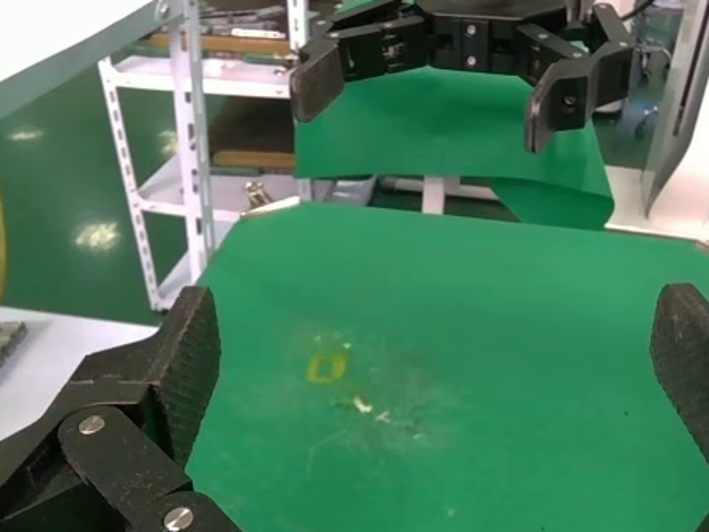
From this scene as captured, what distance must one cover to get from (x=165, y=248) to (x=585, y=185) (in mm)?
1265

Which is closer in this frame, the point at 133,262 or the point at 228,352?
the point at 228,352

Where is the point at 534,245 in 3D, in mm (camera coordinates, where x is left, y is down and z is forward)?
(-198, -23, 747)

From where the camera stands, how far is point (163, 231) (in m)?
2.13

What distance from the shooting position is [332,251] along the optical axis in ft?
2.37

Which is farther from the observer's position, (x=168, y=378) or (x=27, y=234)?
(x=27, y=234)

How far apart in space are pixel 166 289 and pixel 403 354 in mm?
1365

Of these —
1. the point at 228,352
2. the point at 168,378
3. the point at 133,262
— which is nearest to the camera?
the point at 168,378

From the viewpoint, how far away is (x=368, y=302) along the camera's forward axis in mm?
654

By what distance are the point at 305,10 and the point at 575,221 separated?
27.38 inches

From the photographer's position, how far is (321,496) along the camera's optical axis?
477 millimetres

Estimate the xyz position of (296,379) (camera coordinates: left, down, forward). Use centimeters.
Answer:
(4.7, 9.3, 56.7)

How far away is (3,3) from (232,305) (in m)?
0.30

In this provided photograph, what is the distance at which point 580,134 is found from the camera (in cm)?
125.2

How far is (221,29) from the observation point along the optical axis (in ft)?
5.09

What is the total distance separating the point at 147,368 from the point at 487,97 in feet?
4.04

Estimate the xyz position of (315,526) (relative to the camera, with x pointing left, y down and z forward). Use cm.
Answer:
(2.6, 17.2, 45.7)

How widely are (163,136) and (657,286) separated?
7.815 ft

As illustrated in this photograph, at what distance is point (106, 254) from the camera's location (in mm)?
2072

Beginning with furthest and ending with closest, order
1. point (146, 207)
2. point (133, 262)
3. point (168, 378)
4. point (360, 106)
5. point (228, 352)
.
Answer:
point (133, 262)
point (146, 207)
point (360, 106)
point (228, 352)
point (168, 378)

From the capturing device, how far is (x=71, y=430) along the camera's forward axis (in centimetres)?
10.8

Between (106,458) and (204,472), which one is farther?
(204,472)

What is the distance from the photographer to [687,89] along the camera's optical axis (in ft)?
5.67
